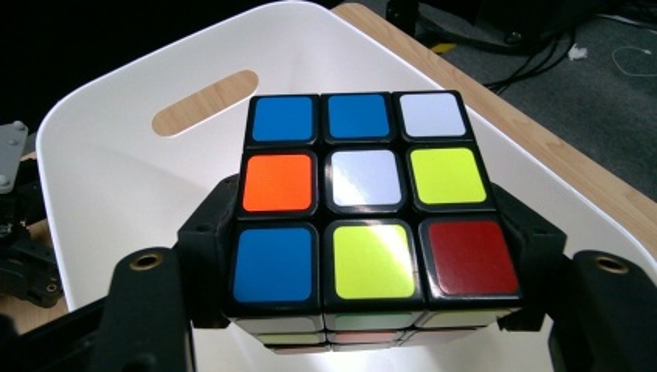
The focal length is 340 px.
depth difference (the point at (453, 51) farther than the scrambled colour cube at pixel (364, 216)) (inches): 48.9
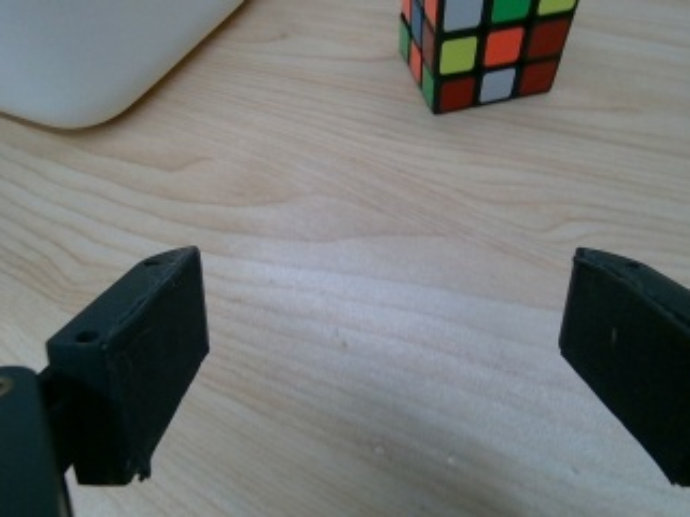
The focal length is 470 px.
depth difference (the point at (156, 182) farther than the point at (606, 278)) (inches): 4.8
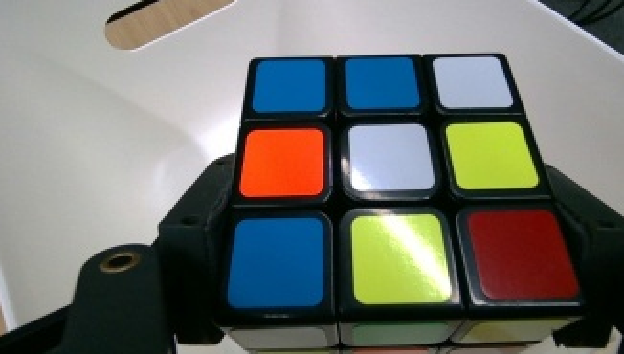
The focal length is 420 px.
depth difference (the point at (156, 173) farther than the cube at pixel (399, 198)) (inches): 8.7
